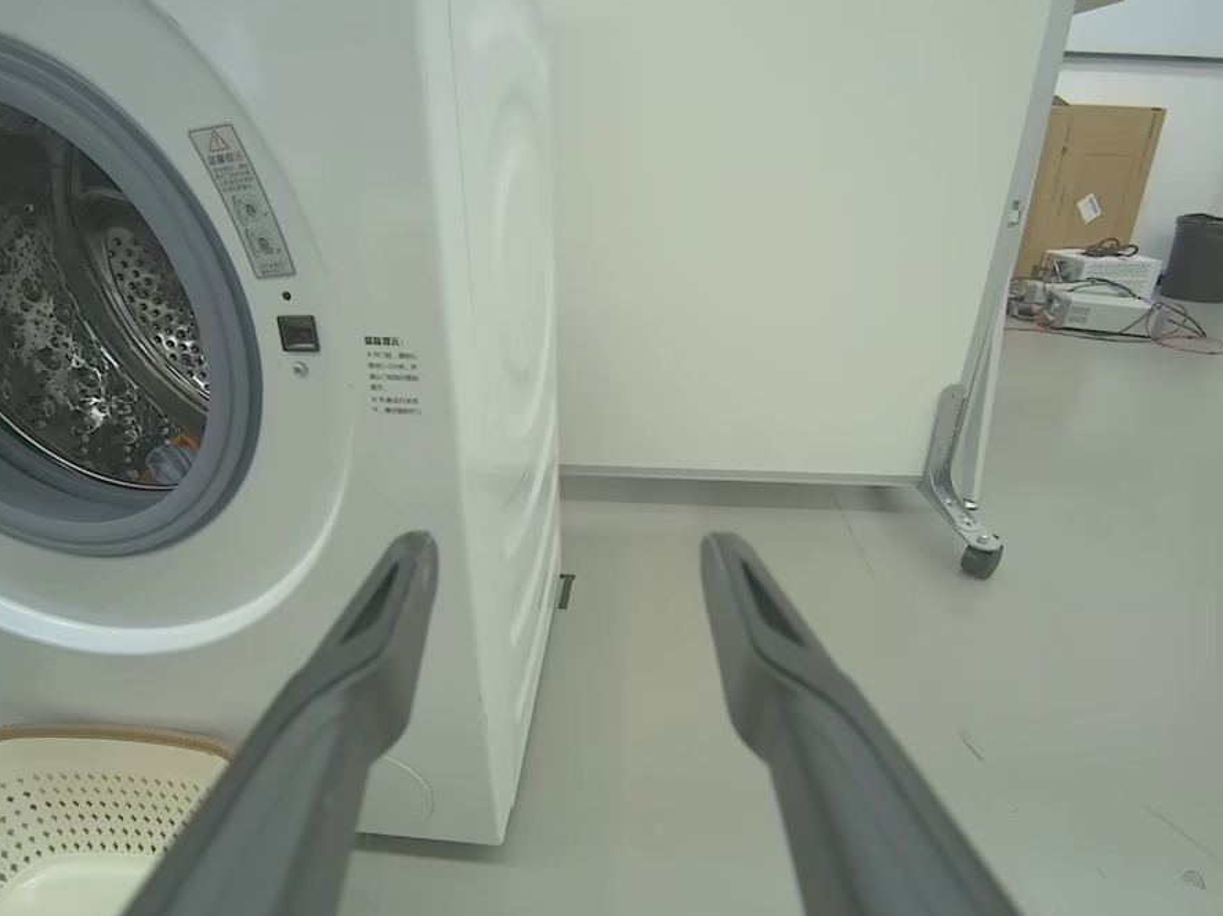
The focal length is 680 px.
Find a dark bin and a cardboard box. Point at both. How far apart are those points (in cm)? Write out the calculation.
Dark bin: at (1209, 252), depth ≈ 210.5 cm
Cardboard box: at (1099, 151), depth ≈ 224.7 cm
Offset across the image ≈ 46.6 cm
Depth offset = 224.7 - 210.5 = 14.2 cm
Distance = √(offset across the image² + depth offset²) = √(46.6² + 14.2²) = 48.7 cm
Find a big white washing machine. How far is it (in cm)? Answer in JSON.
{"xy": [104, 531], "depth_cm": 48.1}
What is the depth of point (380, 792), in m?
0.55
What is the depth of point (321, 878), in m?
0.06
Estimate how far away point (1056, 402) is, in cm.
155.4
